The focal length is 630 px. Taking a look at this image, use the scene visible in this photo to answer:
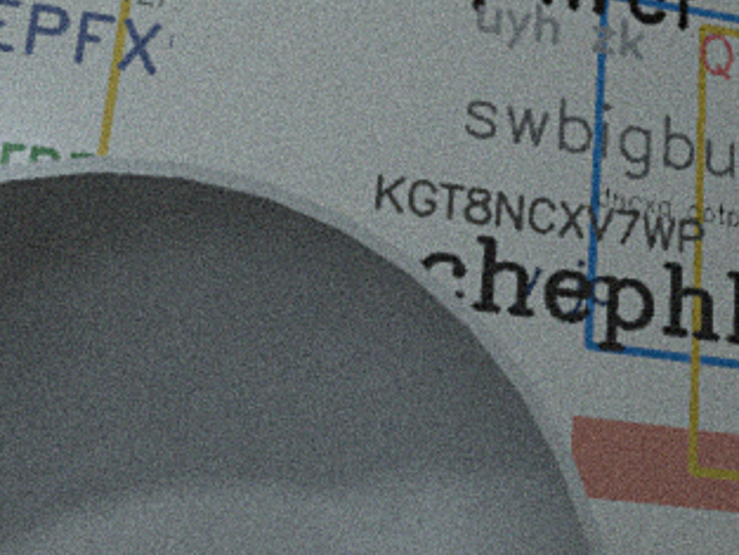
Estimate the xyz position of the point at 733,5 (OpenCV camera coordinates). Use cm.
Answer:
(10.8, -8.1, 21.1)

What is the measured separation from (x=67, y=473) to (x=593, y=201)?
0.16 m

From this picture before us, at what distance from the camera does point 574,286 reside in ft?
0.60

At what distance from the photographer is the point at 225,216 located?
12.5 cm

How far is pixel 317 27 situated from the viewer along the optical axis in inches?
7.05

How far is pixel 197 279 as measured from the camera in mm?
137

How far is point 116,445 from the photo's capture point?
14.3 cm

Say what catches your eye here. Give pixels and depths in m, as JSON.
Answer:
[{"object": "bowl", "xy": [119, 487], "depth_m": 0.141}]

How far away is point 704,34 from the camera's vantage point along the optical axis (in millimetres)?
207

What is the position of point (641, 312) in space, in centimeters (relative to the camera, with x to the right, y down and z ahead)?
(7.4, 1.1, 18.5)

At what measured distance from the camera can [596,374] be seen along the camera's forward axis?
0.18 metres

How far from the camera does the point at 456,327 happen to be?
0.12 metres
